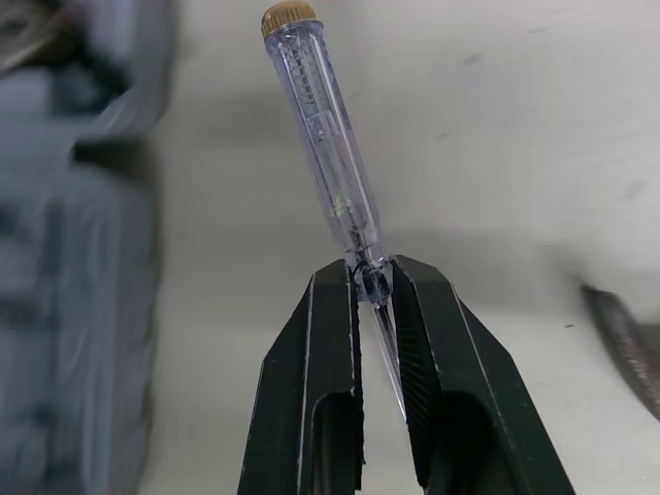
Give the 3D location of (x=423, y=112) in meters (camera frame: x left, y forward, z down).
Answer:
(-0.027, 0.117, -0.039)

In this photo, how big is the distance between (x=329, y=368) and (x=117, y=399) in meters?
0.101

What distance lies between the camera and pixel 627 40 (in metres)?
0.104

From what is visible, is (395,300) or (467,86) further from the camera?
(467,86)

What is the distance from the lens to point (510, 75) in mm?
111

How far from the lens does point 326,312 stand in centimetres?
7.1

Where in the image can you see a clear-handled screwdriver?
(319, 133)

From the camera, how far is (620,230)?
106 mm

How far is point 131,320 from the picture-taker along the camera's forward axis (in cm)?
12.7

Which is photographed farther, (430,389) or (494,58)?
(494,58)

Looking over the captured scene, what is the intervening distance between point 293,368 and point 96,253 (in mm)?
101

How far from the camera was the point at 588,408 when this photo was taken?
0.356 ft

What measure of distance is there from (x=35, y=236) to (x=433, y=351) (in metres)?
0.140

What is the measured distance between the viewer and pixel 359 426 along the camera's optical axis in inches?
2.46

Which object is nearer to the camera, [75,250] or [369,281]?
[369,281]

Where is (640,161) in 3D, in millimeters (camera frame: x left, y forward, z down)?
(-81, 104, -22)

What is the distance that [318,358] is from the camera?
6.3 cm

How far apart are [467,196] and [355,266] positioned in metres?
0.041
